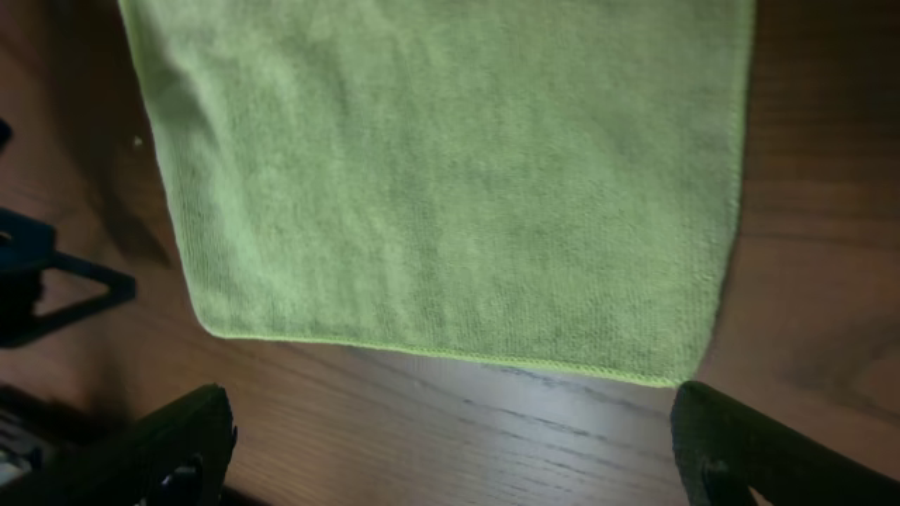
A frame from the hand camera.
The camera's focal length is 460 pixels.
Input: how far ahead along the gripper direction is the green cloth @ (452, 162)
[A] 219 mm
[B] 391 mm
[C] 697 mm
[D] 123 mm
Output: [D]
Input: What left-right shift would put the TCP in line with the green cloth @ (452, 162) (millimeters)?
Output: 2 mm to the right
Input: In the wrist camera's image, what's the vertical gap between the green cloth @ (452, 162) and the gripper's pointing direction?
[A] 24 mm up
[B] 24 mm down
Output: [A]
